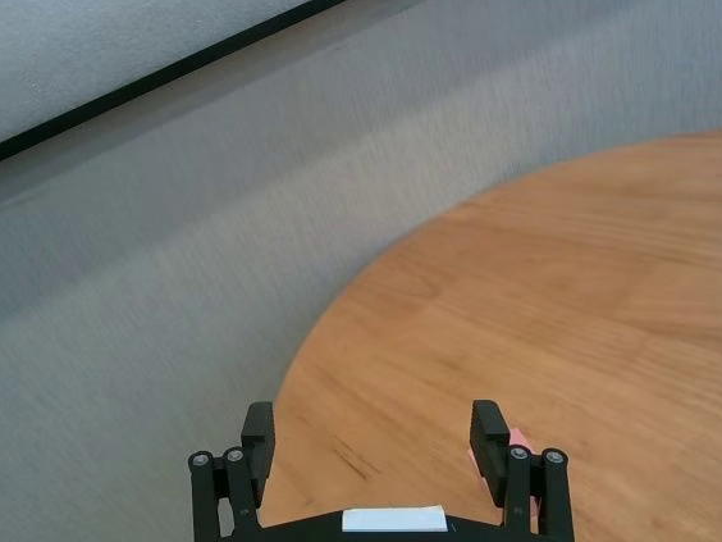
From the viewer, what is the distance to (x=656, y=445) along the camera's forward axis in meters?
0.268

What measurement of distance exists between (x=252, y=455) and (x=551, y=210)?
1.408 ft

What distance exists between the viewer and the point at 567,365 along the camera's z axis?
0.332 m

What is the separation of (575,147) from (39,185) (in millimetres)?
573

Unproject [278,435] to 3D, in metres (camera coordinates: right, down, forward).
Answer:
(-0.062, 0.123, 0.372)

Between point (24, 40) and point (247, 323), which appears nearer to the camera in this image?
point (24, 40)

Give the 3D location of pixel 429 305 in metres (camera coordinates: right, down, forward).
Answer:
(0.060, 0.030, 0.442)

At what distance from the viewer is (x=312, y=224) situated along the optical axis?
1.712ft

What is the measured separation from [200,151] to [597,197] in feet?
1.228

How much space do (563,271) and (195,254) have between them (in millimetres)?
335

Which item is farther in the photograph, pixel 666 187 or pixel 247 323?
pixel 247 323

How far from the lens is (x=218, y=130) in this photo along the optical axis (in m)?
0.453

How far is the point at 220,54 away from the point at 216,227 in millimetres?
157

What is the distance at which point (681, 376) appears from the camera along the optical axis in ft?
0.974

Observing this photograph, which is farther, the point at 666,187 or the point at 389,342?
the point at 666,187

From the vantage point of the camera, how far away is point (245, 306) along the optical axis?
0.525m

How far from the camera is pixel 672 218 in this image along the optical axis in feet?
1.377

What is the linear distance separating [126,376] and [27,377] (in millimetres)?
88

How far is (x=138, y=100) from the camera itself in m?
0.419

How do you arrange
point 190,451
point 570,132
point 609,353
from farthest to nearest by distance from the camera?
point 570,132, point 190,451, point 609,353

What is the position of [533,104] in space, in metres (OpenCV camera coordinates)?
(0.193, -0.186, 0.572)

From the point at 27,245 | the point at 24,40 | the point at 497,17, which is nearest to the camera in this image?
the point at 24,40

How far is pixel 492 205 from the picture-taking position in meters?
0.549
